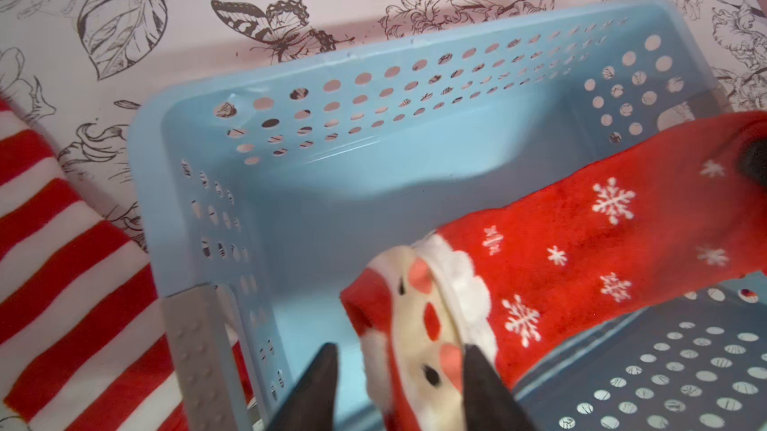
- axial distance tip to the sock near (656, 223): 81 millimeters
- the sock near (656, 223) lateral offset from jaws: 144 millimeters right
